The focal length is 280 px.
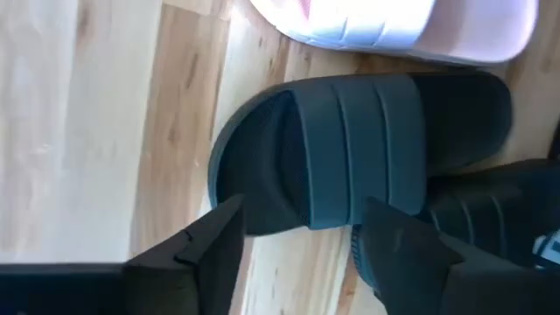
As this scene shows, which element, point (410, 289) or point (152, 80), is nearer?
point (410, 289)

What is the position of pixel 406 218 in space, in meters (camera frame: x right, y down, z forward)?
(0.037, 0.017, 0.084)

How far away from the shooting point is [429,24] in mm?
233

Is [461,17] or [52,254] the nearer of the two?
[52,254]

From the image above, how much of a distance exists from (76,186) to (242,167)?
0.341ft

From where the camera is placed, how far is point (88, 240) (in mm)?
183

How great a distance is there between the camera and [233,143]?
183mm

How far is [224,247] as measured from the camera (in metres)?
0.077

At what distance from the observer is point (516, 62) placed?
0.881 ft

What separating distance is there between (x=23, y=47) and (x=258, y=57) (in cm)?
13.4

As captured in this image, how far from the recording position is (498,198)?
0.226 metres

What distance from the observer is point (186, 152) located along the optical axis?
7.56 inches

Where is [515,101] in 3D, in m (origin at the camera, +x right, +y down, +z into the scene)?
(0.232, -0.058, 0.278)

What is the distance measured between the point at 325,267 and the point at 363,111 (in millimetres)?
140

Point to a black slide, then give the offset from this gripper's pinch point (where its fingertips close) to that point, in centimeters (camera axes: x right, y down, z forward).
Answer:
[351, 150], offset (3.2, -2.5, 6.5)

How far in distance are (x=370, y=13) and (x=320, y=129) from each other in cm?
8.1

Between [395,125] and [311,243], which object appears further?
[311,243]

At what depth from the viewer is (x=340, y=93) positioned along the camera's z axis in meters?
0.174
